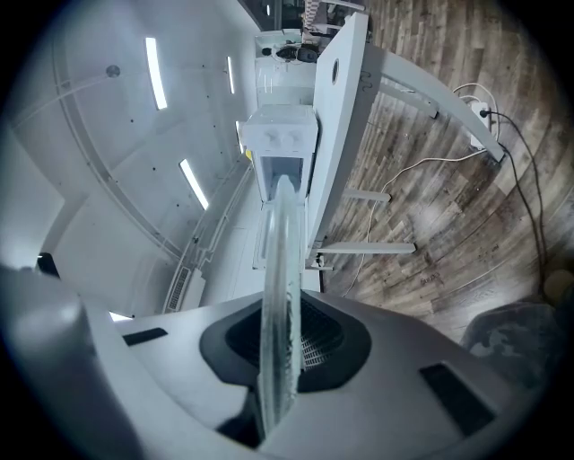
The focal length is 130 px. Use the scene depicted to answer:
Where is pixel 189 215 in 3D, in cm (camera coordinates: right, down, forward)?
(-278.4, -30.3, 325.0)

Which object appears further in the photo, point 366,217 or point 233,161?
point 233,161

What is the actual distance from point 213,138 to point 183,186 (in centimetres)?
199.2

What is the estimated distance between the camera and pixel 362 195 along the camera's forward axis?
1010 mm

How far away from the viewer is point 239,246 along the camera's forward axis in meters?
3.706

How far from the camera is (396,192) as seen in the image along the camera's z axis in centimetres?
90.6

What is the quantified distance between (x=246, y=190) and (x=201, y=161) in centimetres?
186.1

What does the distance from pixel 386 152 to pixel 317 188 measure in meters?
1.086

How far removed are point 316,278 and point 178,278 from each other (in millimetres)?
3055

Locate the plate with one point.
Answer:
[278, 269]

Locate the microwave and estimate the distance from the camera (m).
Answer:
[280, 135], 0.388 m

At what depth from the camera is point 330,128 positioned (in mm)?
284

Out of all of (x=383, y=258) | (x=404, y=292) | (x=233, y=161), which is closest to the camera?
(x=404, y=292)

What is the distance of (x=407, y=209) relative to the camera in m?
0.797

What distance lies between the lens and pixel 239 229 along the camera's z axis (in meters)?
4.000

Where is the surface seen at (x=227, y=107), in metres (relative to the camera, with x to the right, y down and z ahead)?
(-2.349, -4.453, 3.835)

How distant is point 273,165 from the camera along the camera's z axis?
2.702ft

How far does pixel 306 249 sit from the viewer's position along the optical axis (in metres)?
0.665

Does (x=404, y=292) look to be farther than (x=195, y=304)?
No
